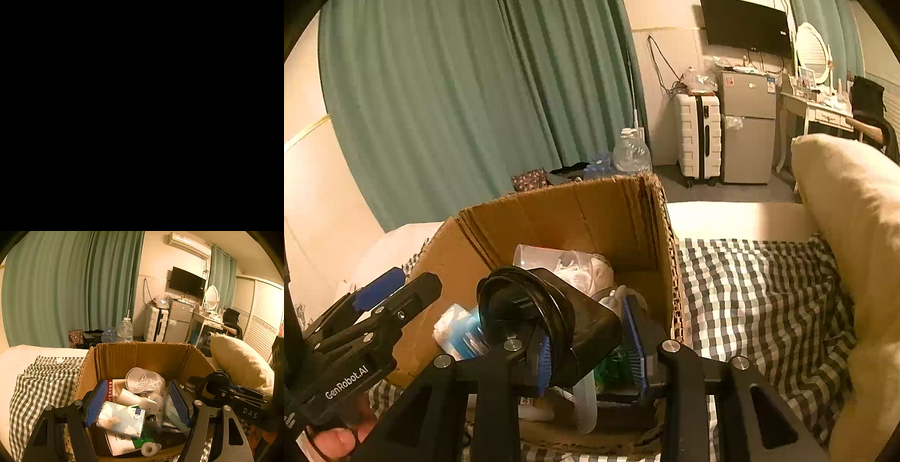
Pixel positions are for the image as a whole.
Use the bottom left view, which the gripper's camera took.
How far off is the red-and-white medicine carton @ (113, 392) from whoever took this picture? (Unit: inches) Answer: 11 inches.
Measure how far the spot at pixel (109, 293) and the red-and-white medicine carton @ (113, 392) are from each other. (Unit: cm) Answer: 182 centimeters.
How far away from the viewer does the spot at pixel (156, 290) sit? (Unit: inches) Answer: 69 inches.
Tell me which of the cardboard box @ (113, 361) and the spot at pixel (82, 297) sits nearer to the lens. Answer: The cardboard box @ (113, 361).
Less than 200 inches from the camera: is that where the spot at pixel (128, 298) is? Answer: Yes.
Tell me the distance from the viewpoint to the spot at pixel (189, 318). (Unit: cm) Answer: 168 centimeters.
